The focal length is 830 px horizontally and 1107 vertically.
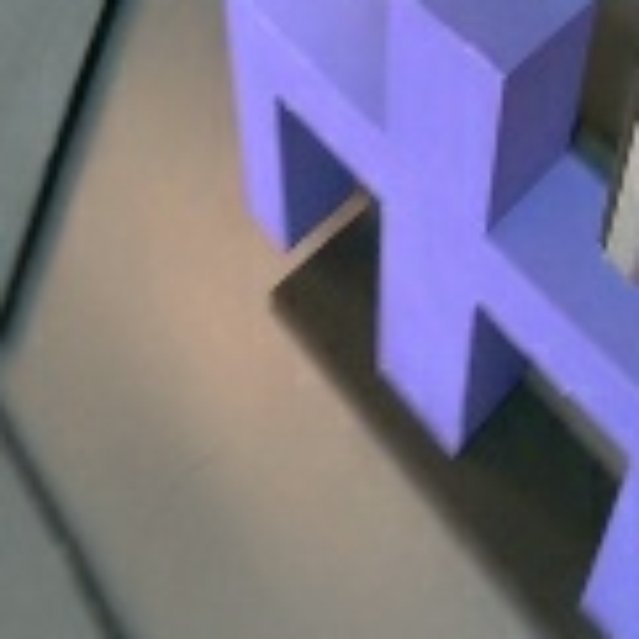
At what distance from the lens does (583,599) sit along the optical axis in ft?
0.670

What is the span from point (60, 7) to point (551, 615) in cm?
26.5

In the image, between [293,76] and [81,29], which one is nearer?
[293,76]

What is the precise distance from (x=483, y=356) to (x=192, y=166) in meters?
0.161

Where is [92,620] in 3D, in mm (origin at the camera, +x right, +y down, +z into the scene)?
(-91, 91, 356)

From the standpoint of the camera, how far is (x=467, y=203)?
0.567 feet

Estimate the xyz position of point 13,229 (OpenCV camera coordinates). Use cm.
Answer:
(-13.4, -3.1, 37.7)

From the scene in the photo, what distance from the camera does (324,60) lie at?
0.202 metres

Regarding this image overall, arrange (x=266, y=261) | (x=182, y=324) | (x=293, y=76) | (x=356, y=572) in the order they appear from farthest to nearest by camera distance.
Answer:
(x=182, y=324) > (x=266, y=261) > (x=356, y=572) > (x=293, y=76)

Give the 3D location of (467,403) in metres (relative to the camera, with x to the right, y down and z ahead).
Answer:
(0.039, 0.016, 0.214)

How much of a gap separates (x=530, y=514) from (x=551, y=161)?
7.6 centimetres

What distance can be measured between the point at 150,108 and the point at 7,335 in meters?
0.119

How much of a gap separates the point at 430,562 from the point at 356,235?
0.082 m

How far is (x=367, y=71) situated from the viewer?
0.200 meters

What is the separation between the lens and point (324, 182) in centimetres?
26.0

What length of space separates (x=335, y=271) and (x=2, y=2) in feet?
0.599

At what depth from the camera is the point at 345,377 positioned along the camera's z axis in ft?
0.786

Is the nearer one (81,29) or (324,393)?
(324,393)

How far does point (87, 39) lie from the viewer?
0.350 meters

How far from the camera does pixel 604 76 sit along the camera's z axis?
229 mm

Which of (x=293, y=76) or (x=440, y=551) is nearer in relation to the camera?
(x=293, y=76)

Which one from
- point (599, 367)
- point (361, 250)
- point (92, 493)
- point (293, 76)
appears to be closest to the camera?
point (599, 367)

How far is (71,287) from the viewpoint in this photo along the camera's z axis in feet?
1.229
